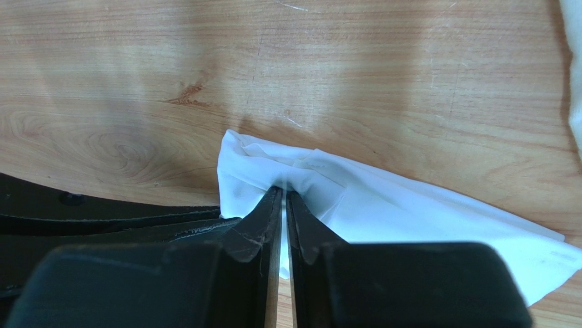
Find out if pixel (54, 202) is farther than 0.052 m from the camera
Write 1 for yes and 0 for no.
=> 1
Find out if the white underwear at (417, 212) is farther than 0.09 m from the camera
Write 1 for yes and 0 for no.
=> 1
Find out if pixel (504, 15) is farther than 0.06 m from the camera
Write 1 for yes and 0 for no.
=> 1
